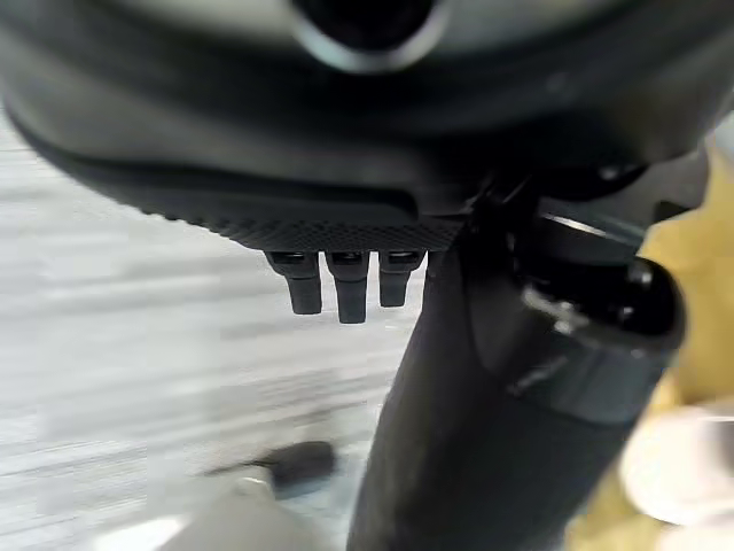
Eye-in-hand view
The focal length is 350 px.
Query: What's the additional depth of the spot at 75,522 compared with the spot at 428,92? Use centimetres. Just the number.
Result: 46.5
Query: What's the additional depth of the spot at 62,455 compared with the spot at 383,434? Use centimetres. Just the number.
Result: 44.4
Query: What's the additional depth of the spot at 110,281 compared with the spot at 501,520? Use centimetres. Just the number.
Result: 50.8
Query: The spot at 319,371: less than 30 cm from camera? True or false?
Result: False.
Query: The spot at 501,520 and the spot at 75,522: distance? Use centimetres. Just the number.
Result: 71.6
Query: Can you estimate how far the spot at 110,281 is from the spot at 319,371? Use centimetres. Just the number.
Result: 37.0
